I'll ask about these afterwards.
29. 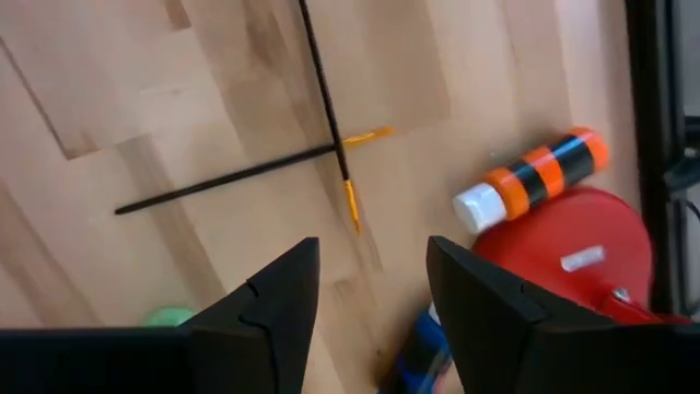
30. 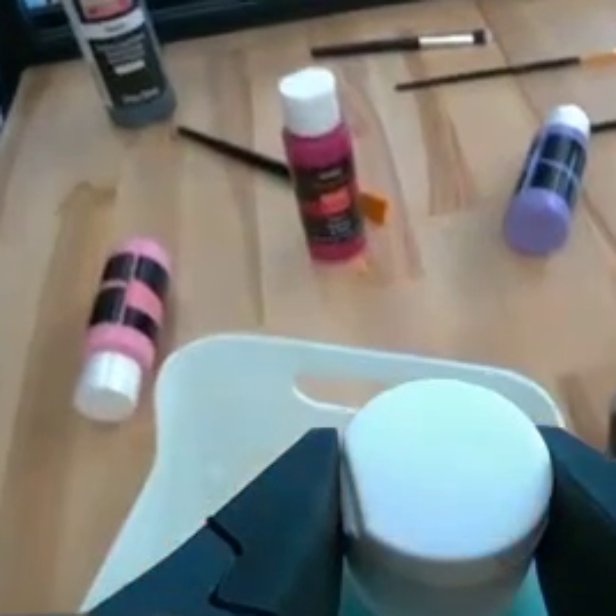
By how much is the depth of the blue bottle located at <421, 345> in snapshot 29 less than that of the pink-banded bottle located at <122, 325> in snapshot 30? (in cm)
11.2 cm
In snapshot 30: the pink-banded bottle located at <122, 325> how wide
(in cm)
3.6 cm
